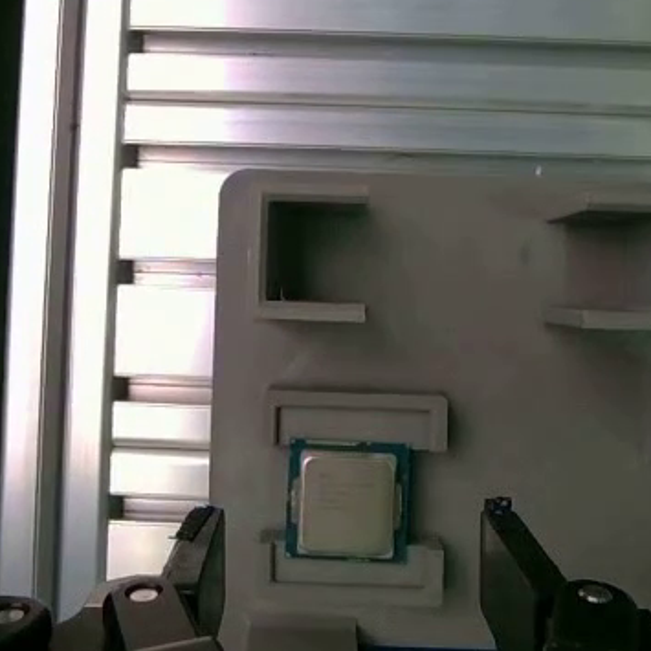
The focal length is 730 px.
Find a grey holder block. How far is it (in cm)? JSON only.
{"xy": [334, 415], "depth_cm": 23.0}
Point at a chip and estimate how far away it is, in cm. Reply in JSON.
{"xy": [345, 488], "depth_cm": 22.3}
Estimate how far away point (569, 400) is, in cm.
23.7
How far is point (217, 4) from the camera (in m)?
0.252
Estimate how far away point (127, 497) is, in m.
0.247
